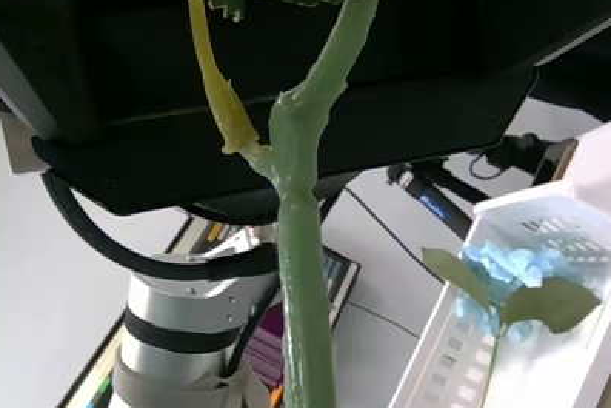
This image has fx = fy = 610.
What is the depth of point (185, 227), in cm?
215.5
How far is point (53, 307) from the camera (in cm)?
217.7
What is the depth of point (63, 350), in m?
2.163
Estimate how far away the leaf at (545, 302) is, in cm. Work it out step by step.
Actual size ≈ 8.5 cm
Edge pixels: (509, 297), (591, 310)
Size in the image = √((591 − 509)² + (310 − 297)²) = 83 px
Depth = focal length × actual size ÷ size in the image = 610 × 8.5 ÷ 83 = 62.5 cm
